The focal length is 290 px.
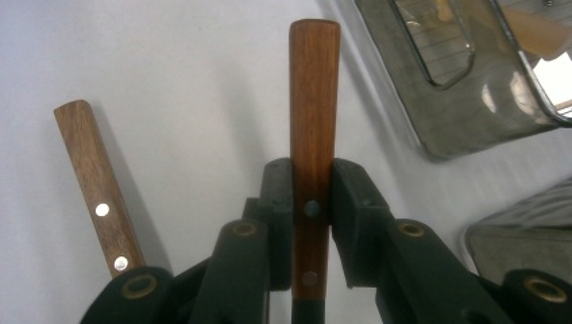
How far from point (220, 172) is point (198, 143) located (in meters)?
0.020

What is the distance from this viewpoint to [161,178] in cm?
15.6

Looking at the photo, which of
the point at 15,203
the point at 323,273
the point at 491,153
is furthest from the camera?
the point at 491,153

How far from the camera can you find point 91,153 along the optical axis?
0.144 metres

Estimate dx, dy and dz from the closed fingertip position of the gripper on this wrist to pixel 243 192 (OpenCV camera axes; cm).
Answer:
(-3.1, 0.8, 4.6)

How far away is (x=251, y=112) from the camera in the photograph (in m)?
0.167

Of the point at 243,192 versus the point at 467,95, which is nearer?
the point at 467,95

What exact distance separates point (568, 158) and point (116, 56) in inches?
10.94

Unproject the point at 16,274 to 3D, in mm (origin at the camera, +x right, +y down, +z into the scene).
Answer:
(-130, 54, 142)

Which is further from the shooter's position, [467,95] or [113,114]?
[113,114]

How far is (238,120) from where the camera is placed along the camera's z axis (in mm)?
166

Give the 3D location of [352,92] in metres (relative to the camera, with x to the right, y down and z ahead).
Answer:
(0.041, -0.042, 0.175)

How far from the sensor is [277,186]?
0.080 meters

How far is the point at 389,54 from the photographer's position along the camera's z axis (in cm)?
16.9

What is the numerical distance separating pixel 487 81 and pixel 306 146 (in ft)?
0.272

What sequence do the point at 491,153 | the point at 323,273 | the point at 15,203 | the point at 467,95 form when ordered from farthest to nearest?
the point at 491,153, the point at 15,203, the point at 467,95, the point at 323,273

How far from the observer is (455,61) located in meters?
0.183

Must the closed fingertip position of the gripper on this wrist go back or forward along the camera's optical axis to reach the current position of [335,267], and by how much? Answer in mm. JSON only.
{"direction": "forward", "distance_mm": 43}

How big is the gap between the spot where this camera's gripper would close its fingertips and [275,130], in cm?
6.2

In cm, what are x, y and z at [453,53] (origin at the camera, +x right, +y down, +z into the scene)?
(10.7, -6.9, 18.4)

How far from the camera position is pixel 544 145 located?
0.180 metres

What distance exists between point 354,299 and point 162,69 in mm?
165

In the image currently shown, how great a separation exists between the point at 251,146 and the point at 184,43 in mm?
74

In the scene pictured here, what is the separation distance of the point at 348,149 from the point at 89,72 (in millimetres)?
153

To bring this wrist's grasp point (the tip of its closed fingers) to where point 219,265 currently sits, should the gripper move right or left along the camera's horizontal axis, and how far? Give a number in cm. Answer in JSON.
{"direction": "left", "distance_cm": 2.2}

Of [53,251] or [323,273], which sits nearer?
[323,273]

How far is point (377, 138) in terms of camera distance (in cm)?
17.1
